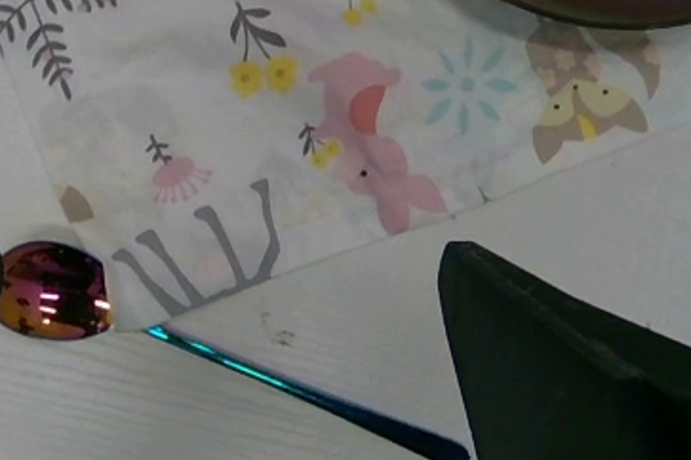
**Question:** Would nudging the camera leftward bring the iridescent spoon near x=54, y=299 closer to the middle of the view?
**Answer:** Yes.

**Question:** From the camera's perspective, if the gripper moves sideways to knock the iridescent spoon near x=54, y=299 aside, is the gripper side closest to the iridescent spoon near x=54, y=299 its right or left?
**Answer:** Left.

